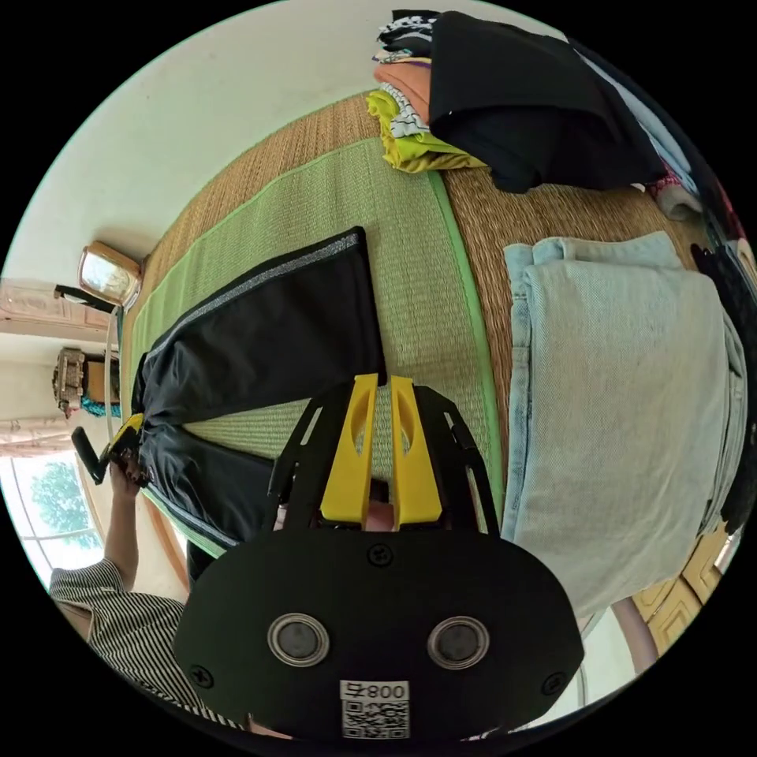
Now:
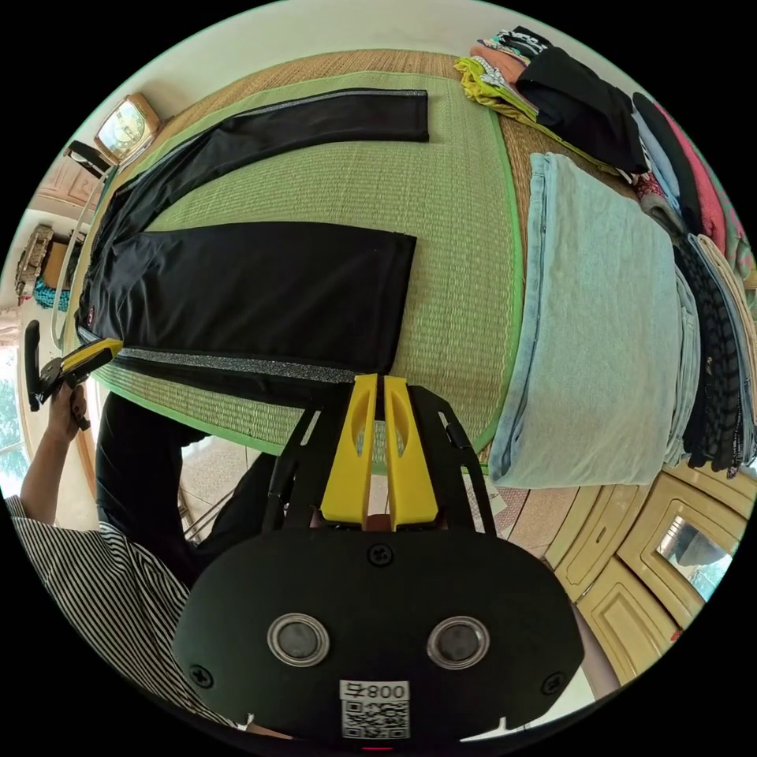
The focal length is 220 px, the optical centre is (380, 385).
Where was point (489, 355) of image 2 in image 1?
hidden
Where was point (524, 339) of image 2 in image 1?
hidden
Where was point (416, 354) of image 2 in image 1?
hidden
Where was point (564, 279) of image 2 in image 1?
[548, 501]
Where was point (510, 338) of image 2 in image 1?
hidden
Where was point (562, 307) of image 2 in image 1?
[539, 534]
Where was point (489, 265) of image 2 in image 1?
hidden
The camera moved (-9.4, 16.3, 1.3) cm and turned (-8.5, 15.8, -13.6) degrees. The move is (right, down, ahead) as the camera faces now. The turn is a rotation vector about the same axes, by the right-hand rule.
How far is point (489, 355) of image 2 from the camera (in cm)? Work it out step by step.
Match in image 1: hidden, so can't triangulate
Depth by eye ~ 16.4 cm
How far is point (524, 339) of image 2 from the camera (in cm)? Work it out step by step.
Match in image 1: hidden, so can't triangulate
Depth by eye ~ 15.5 cm
